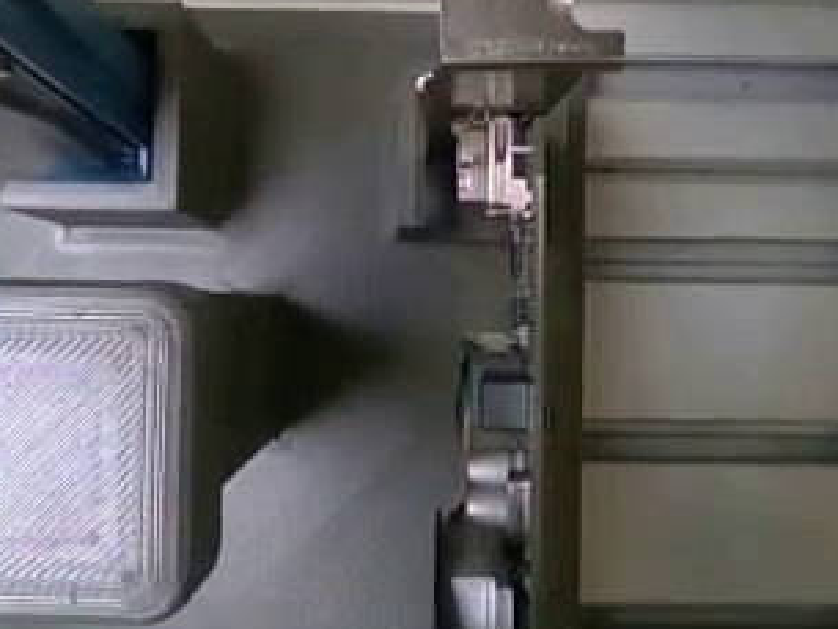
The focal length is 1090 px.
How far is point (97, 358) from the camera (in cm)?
9.0
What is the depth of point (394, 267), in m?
0.233
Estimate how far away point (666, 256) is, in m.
0.239
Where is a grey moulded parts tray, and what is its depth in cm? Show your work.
Location: (56, 429)
Edge pixels: (64, 617), (77, 285)
Span in pixels = sqrt((77 - 64)^2 + (617 - 285)^2) = 332 px
Real span ≈ 2.8 cm
Distance = focal length * real span / span in pixels = 1090 * 2.8 / 332 = 9.2 cm
